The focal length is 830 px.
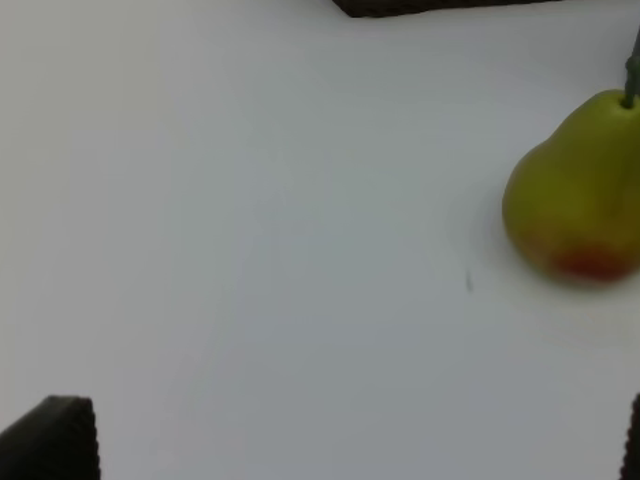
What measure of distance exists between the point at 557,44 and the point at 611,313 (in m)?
0.17

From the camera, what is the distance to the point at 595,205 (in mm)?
328

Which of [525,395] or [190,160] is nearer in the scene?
[525,395]

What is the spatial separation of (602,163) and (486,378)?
0.10 meters

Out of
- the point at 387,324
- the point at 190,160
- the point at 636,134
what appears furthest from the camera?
the point at 190,160

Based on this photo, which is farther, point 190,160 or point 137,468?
point 190,160

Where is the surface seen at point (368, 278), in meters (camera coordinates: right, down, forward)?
(0.022, 0.017, 0.374)

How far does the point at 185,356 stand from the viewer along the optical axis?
35.6 cm

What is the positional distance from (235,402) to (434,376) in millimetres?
82

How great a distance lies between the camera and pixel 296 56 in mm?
464

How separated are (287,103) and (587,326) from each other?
0.19 meters

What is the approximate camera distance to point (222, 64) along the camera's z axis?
46.2 centimetres

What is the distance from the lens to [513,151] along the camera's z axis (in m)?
0.42

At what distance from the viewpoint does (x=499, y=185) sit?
1.320ft

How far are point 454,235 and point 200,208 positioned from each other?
12.2cm

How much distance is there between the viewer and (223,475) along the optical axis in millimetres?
327

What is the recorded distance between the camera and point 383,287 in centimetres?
37.1

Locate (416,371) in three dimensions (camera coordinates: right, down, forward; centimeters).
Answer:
(4.0, 5.5, 34.8)

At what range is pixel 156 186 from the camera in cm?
41.1

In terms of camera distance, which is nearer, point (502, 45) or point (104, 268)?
point (104, 268)

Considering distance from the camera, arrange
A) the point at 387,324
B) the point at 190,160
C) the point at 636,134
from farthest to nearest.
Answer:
the point at 190,160
the point at 387,324
the point at 636,134

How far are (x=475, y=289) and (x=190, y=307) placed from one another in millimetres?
126

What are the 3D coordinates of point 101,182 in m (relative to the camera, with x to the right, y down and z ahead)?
(-0.108, -0.029, 0.414)
